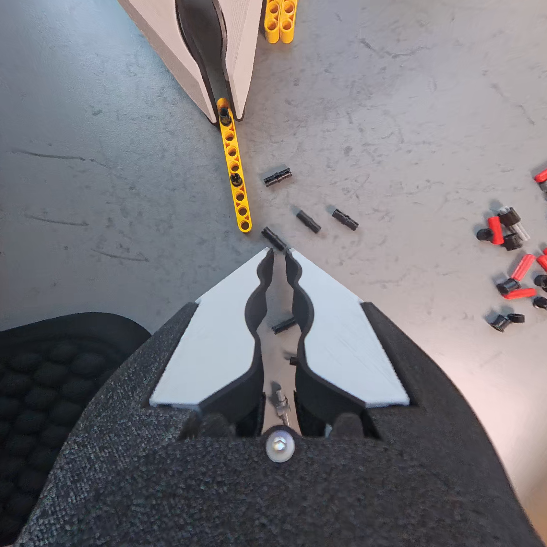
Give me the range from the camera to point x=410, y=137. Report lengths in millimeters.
Somewhere near 145 millimeters.
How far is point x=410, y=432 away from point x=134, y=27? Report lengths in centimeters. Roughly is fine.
22 centimeters
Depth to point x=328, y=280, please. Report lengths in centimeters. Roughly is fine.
Close to 11 centimeters.
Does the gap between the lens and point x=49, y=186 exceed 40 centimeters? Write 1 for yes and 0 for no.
0
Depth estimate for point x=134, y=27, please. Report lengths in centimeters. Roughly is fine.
Roughly 15 centimeters from the viewpoint.
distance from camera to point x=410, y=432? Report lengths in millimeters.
It's 56 millimeters away.
